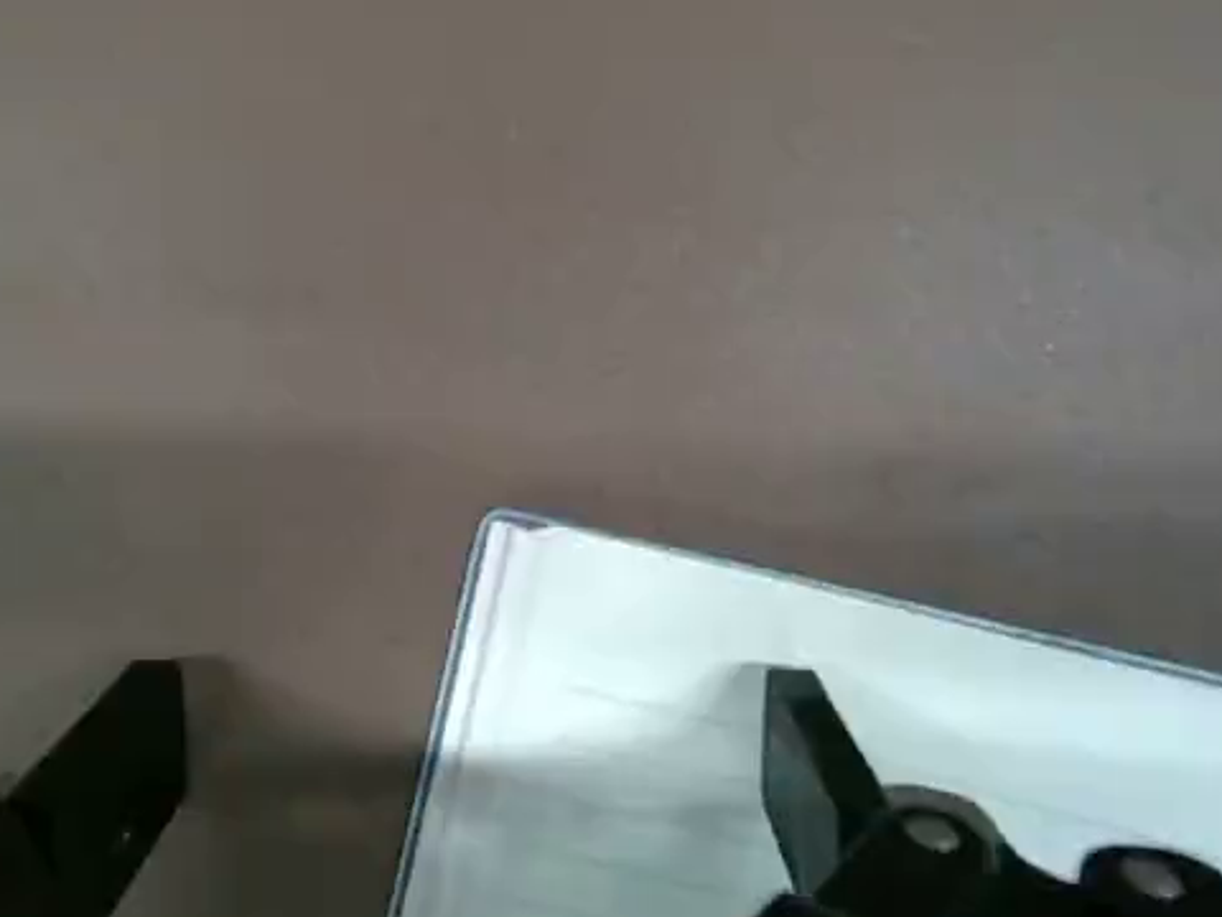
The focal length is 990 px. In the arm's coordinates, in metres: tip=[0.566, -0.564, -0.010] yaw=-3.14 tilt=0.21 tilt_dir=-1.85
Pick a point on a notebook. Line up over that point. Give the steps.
Notebook: at (586, 821)
Going straight down, the gripper lands at: (479, 678)
Error right in the image ~ 0.016 m
Error up in the image ~ -0.017 m
Image right, in the arm's axes = (cos(yaw), sin(yaw)) = (cos(-3.14), sin(-3.14)) = (-1.000, -0.002)
Image up, in the arm's axes = (-sin(yaw), cos(yaw)) = (0.002, -1.000)
Move = error right * image right + error up * image up = 0.016 * (-1.000, -0.002) + (-0.017) * (0.002, -1.000) = (-0.016, 0.017) m
Target = tip + move = (0.566, -0.564) + (-0.016, 0.017) = (0.550, -0.547) m
Length of the move = sqrt((-0.016)**2 + 0.017**2) = 0.023 m
Lined up to begin with (within 0.02 m)? 0.023 >= 0.02, so no
